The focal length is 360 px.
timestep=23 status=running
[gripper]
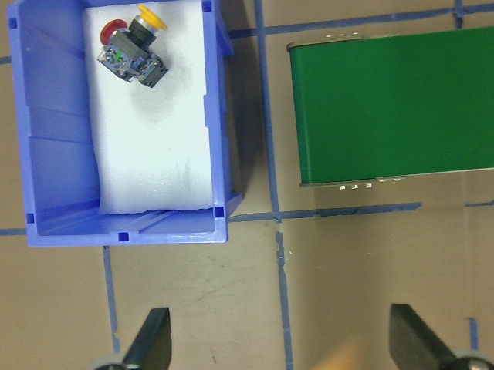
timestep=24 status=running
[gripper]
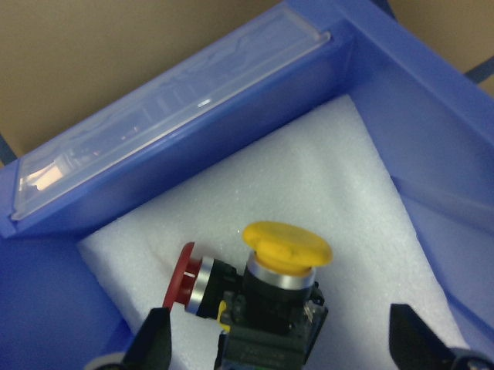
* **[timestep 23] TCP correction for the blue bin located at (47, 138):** left 22.5 cm, then up 8.3 cm
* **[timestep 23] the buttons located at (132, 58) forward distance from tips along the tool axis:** 24.2 cm
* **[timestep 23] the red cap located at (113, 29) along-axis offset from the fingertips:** 27.4 cm
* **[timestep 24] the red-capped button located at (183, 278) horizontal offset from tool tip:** left 4.4 cm
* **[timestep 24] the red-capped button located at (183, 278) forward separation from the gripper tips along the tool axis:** 1.2 cm
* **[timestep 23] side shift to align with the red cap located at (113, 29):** left 17.1 cm
